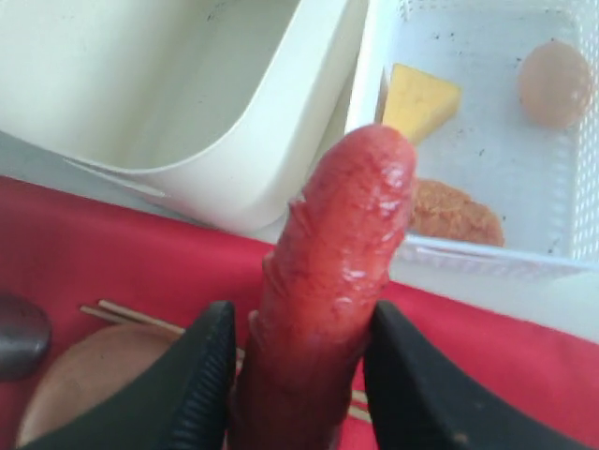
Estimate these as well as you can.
measured depth of point (261,24) = 16 in
point (85,106) camera distance = 13 in
distant one of point (78,370), point (161,127) = Point (161,127)
point (161,127) distance from point (261,24) = 5 in
depth at point (82,260) = 14 in
farther from lens, point (390,403) or point (485,45) = Point (485,45)
